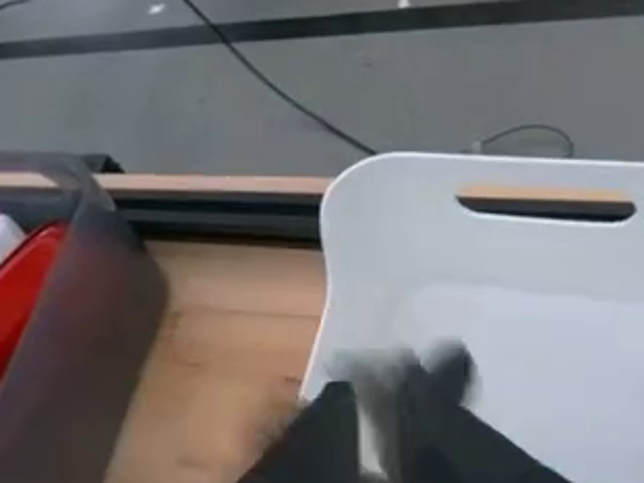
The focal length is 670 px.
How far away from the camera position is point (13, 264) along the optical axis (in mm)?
293

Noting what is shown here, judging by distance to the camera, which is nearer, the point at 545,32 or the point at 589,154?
the point at 589,154

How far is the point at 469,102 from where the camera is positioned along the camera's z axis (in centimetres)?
140.6

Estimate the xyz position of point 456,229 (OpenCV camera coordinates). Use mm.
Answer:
(50, -4, 249)

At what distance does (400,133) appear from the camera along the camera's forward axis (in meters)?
1.421

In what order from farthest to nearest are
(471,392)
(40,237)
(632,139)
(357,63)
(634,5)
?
(357,63) > (634,5) > (632,139) > (40,237) > (471,392)

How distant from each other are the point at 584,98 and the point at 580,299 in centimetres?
118.9

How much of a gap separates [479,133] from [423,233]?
116.1 centimetres

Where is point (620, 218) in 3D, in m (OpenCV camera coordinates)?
(0.100, -0.007, 0.227)

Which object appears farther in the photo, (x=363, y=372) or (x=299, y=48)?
(x=299, y=48)

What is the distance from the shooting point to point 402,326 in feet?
0.898

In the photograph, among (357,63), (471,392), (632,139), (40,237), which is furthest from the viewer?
(357,63)

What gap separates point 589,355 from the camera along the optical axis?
0.243 metres

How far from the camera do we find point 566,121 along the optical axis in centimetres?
131.3

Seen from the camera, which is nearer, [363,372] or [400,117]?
[363,372]

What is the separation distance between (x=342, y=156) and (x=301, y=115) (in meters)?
0.170

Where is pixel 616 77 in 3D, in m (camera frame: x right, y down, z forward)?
(0.570, -0.314, 1.328)

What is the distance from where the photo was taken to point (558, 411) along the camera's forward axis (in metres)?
0.236

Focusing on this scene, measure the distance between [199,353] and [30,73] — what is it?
1.908m

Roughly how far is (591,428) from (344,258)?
105 mm

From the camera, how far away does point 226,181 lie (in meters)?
0.340

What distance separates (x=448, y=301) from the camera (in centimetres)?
27.3

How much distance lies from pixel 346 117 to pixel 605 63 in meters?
0.530
